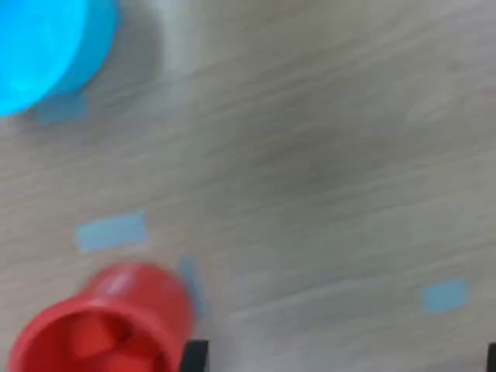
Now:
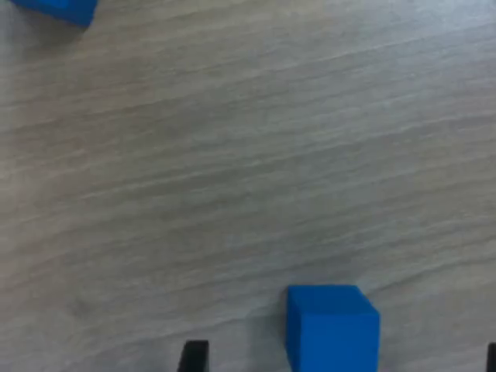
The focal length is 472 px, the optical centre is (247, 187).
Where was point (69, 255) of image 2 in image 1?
[442, 36]
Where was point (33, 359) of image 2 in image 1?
[416, 104]
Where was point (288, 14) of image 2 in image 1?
out of view
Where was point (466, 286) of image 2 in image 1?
out of view
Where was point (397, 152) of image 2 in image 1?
out of view
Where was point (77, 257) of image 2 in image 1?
[446, 38]
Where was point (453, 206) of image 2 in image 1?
out of view
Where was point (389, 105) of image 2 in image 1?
out of view
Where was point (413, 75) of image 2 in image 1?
out of view
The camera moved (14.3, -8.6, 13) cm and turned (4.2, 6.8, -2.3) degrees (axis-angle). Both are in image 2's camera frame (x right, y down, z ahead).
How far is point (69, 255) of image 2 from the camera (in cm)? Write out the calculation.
In image 1: (442, 36)
Lens distortion: small
Corrected for the turn = (442, 36) rotated by (-4.2, -6.8, 2.3) degrees = (381, 85)
Shift in x = 381 - 69 = 312 px
Pixels from centre = 381 - 247 = 134 px
Depth = (focal length · move right - pixels from centre · move ahead) / shift = (472 · 14.3 - 134 · 13) / 312 = (6749.6 - 1742) / 312 = 5007.6 / 312 = 16.1 cm
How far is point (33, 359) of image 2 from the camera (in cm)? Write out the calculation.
In image 1: (416, 104)
Lens distortion: small
Corrected for the turn = (416, 104) rotated by (-4.2, -6.8, 2.3) degrees = (356, 147)
Shift in x = 356 - 33 = 323 px
Pixels from centre = 356 - 247 = 109 px
Depth = (focal length · move right - pixels from centre · move ahead) / shift = (472 · 14.3 - 109 · 13) / 323 = (6749.6 - 1417) / 323 = 5332.6 / 323 = 16.5 cm
